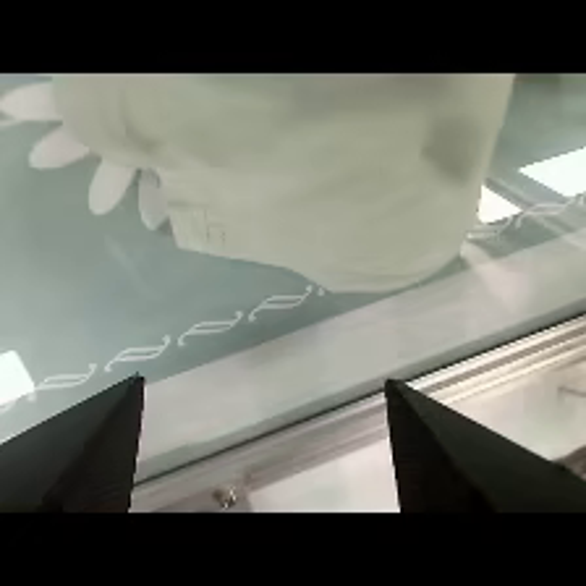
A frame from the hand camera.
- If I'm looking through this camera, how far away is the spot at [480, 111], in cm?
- 28.7 centimeters
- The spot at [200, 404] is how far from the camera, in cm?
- 31.3 centimeters
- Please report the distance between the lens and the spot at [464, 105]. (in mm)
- 282 millimeters
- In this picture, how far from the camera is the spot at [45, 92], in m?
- 0.227 meters
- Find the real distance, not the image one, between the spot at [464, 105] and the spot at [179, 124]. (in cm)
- 12.9 centimeters
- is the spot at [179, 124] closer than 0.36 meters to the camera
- Yes
